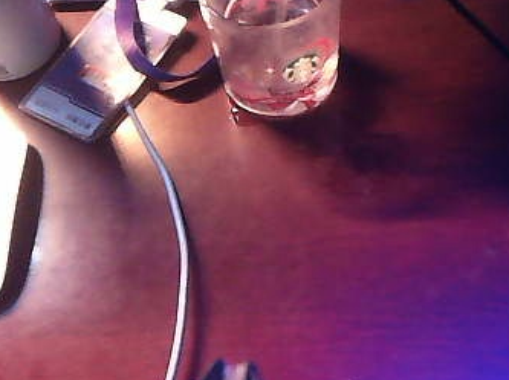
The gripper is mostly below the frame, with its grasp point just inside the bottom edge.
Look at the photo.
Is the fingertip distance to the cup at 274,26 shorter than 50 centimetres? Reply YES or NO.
YES

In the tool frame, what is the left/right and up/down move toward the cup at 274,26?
left 0.6 centimetres, then down 5.9 centimetres

